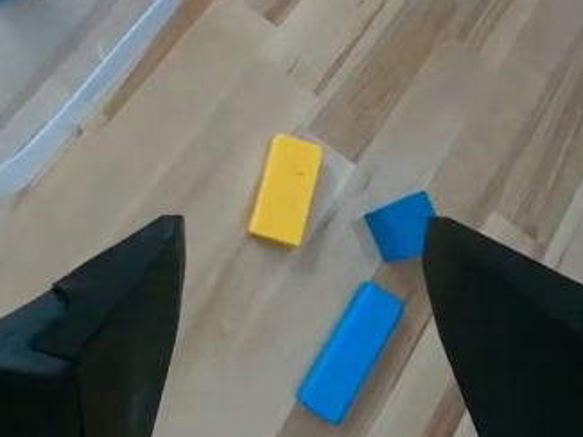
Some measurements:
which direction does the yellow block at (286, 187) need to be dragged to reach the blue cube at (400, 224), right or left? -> right
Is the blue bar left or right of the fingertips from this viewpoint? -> right
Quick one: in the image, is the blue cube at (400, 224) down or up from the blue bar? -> up
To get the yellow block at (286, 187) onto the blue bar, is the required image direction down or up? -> down
